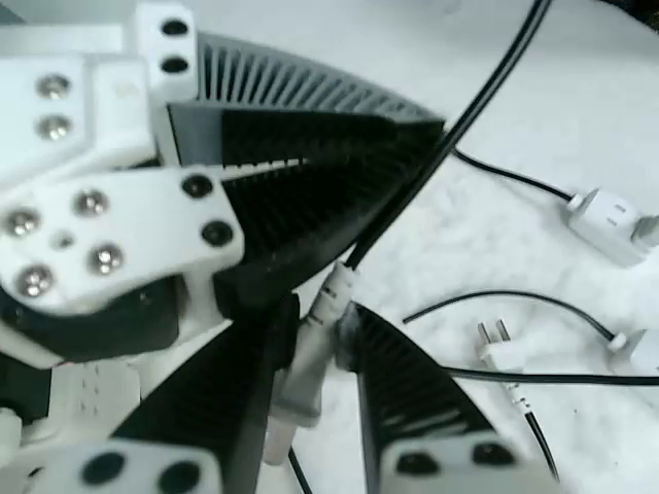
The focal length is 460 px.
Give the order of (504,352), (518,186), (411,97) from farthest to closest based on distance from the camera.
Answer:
(411,97) → (518,186) → (504,352)

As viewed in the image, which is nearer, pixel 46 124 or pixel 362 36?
pixel 46 124

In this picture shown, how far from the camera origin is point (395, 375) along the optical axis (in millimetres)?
102

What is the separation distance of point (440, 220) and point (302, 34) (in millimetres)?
219

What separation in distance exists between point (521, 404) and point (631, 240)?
0.12 m

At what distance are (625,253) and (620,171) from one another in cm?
8.1

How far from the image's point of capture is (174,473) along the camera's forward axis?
7.0 centimetres

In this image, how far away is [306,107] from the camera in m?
0.11

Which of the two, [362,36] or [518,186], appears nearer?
[518,186]

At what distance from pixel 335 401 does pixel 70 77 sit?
0.21 meters

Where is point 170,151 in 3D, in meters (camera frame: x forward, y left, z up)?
(0.108, 0.039, 0.022)

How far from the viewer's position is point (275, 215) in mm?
95

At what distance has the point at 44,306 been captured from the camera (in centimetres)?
7.1

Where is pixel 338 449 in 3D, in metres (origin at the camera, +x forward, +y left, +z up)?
(0.246, 0.001, -0.107)

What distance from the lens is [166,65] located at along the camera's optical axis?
0.335 feet

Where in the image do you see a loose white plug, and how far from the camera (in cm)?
[496,345], 26.4 cm

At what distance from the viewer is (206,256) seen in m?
0.08

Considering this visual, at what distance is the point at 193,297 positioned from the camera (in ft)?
0.29

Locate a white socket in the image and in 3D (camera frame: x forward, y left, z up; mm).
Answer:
(608,218), at (290, -167, 18)
